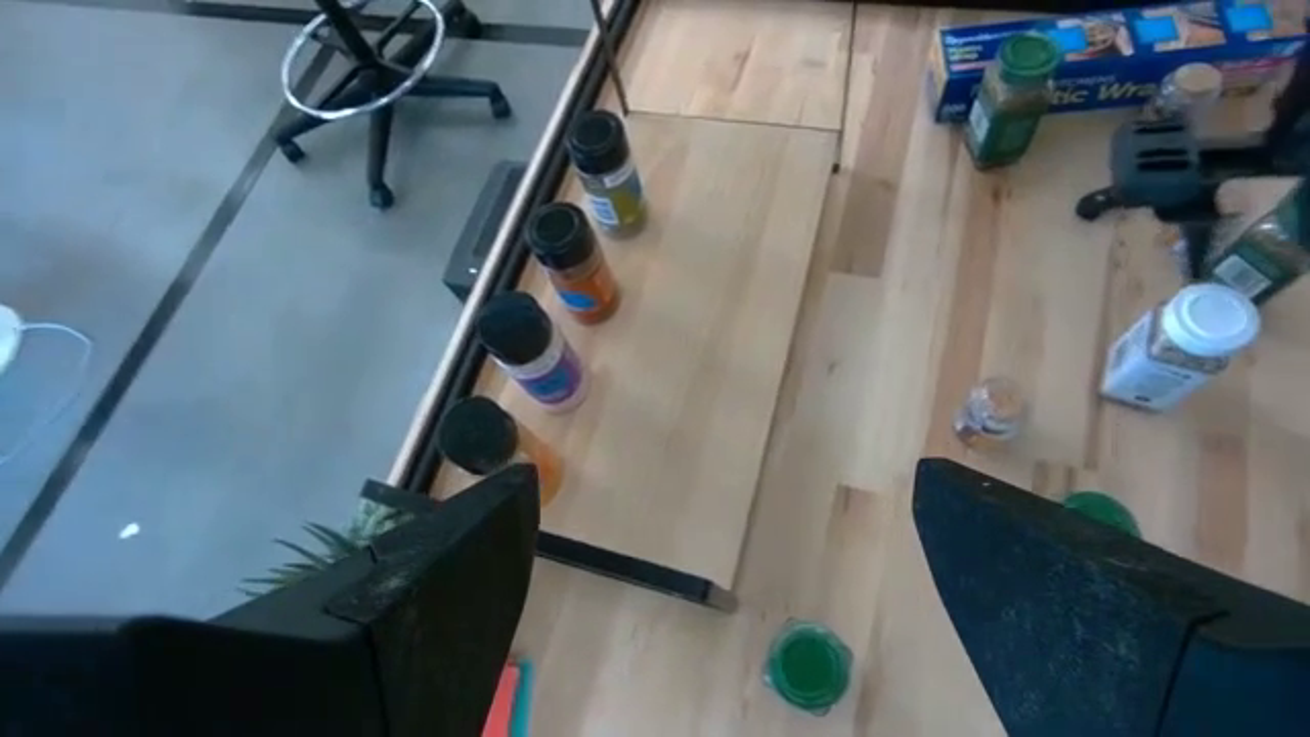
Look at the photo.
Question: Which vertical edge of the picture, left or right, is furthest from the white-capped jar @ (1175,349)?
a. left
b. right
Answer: a

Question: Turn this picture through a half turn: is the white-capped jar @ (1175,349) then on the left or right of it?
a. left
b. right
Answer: a

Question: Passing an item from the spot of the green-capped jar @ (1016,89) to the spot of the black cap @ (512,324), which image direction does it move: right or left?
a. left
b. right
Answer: a

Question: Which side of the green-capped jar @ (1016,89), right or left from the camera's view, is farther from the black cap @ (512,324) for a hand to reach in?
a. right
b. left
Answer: a

